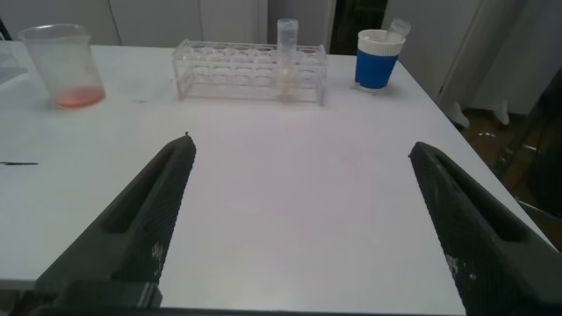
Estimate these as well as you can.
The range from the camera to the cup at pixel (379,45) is 453 mm.
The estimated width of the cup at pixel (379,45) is 64 mm.
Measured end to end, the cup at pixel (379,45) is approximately 105 mm.
